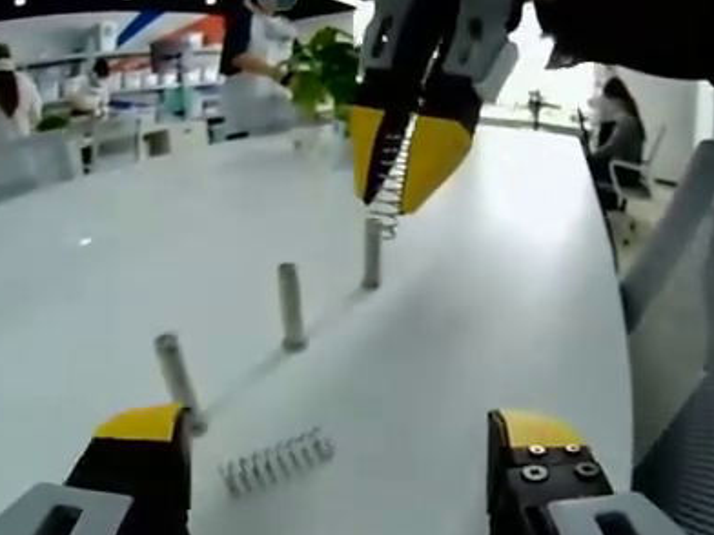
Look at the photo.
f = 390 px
How far off is pixel (203, 126) from whoever took this picture? Roughly is fine.
Approximately 120 inches.
How far off is pixel (203, 130) from whoever took this picture? Roughly is fine.
Approximately 120 inches.
How far off is pixel (651, 410) from whoever took this picture? Roughly is fine.
Approximately 8 inches.
How far off is pixel (266, 304) from whoever took this picture? Roughly is fine.
Approximately 12 inches.
